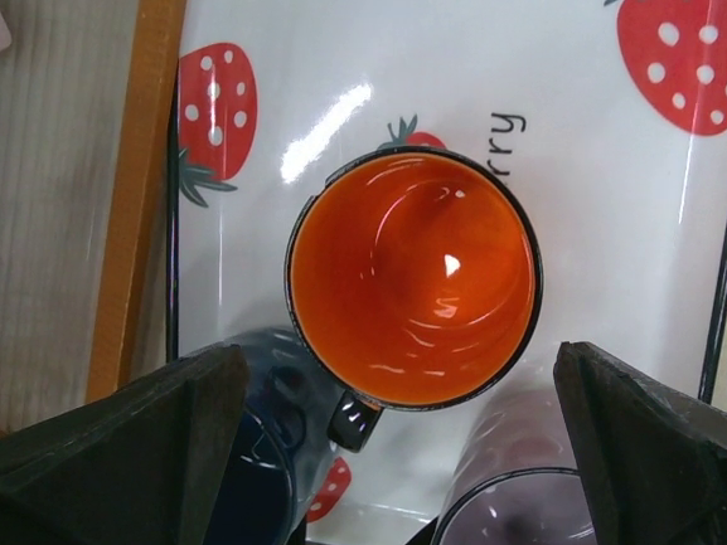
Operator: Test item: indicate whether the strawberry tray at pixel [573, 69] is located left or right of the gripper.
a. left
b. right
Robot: b
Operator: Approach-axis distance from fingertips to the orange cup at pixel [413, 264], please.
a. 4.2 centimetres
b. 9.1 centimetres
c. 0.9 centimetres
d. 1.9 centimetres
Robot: b
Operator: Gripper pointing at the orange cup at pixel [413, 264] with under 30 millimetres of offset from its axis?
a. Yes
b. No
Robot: b
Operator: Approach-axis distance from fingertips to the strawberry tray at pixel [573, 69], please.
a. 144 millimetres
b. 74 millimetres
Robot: a
